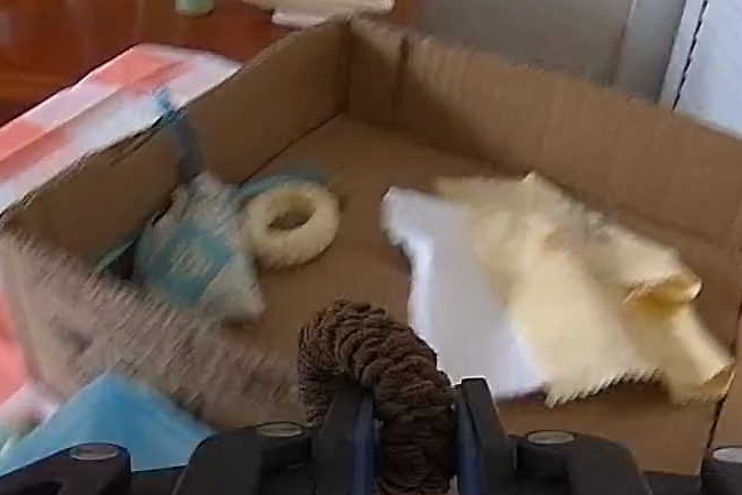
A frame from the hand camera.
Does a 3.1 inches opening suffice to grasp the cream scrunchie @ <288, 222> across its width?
yes
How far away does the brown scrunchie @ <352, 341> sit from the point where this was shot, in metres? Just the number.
0.135
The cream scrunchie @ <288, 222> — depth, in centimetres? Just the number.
37.8
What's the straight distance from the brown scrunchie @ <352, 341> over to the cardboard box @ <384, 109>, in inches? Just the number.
13.5
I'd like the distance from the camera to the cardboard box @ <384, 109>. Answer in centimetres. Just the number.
46.9
